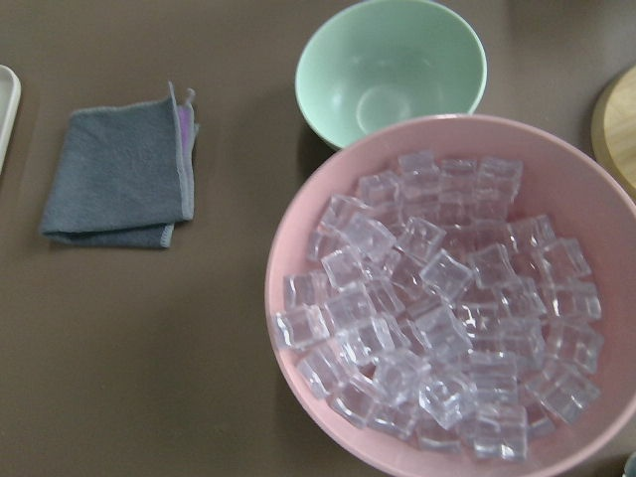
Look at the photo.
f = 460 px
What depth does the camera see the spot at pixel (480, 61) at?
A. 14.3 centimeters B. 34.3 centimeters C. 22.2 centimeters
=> B.
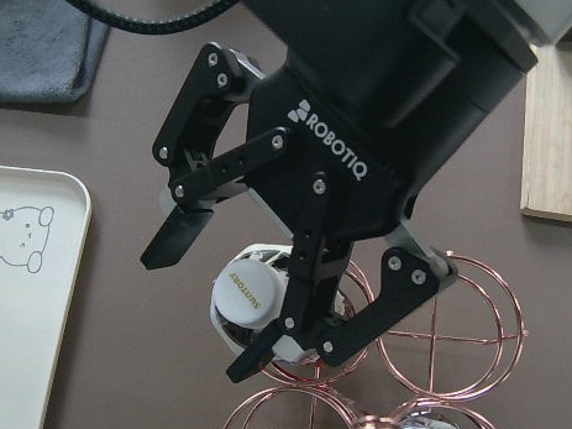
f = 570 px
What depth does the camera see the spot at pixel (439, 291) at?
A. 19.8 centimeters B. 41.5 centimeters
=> A.
